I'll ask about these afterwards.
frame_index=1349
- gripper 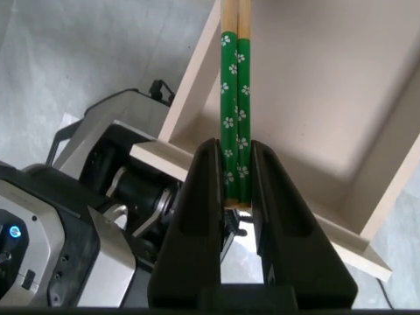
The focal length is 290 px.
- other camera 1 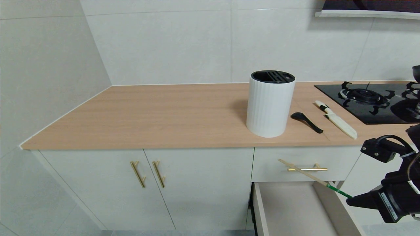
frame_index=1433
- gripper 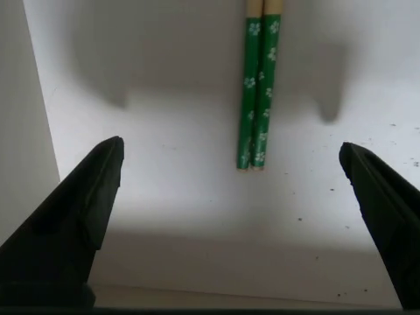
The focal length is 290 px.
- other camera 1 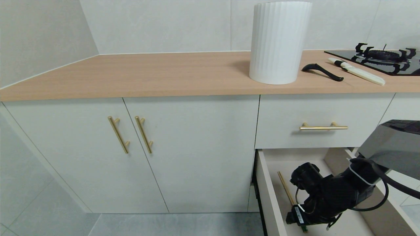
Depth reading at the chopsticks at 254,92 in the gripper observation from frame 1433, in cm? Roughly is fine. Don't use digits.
thirteen centimetres
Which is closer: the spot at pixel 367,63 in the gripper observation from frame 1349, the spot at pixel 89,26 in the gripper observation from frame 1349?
the spot at pixel 367,63 in the gripper observation from frame 1349
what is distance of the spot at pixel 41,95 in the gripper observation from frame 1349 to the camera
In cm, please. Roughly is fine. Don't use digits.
one hundred four centimetres
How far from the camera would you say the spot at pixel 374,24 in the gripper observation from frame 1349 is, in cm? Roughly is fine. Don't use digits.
forty-six centimetres
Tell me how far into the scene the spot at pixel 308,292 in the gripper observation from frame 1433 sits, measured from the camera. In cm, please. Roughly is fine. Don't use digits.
twenty centimetres
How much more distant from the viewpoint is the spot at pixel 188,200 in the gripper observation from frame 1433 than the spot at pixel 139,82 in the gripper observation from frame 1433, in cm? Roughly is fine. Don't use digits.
three centimetres
